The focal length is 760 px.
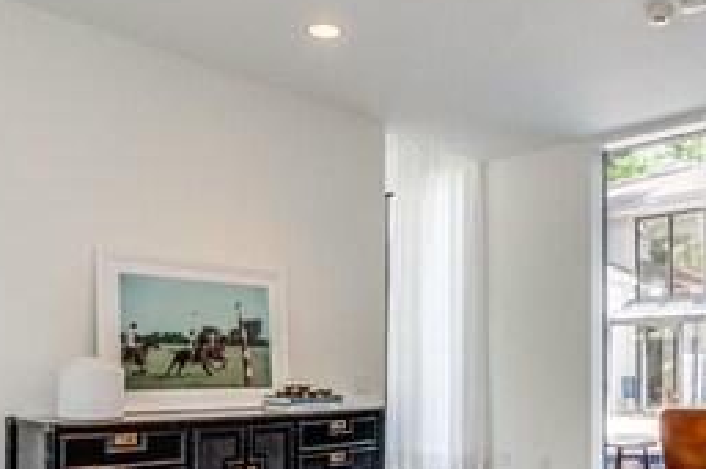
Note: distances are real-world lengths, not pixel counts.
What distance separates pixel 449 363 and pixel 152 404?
2.96m

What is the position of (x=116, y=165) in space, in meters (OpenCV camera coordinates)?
(-1.21, -0.32, 4.45)

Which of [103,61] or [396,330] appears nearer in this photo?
[103,61]

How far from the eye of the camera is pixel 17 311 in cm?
401

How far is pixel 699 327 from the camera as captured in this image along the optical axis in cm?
496

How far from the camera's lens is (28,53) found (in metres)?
4.27

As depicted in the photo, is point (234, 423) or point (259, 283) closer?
point (234, 423)

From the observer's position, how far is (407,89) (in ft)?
16.3

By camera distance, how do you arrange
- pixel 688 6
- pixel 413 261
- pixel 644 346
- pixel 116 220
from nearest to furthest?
pixel 688 6, pixel 116 220, pixel 644 346, pixel 413 261

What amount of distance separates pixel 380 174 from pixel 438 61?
4.04 feet

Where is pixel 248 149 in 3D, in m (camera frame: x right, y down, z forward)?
(-0.59, -0.47, 4.96)

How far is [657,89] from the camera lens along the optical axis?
4.67 meters

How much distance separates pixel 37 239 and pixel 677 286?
4.01m

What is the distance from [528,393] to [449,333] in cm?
100

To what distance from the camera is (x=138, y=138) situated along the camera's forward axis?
14.9 feet

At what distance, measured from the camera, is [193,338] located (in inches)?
177

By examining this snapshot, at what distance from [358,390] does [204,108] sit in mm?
2004

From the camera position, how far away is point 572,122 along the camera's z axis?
17.7 feet

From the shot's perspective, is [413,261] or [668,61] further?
[413,261]

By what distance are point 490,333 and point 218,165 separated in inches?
103

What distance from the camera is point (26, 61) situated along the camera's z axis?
4259 mm

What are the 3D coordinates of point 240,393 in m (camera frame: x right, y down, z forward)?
(-0.64, 0.96, 4.55)

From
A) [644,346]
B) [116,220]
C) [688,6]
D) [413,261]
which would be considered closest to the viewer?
[688,6]
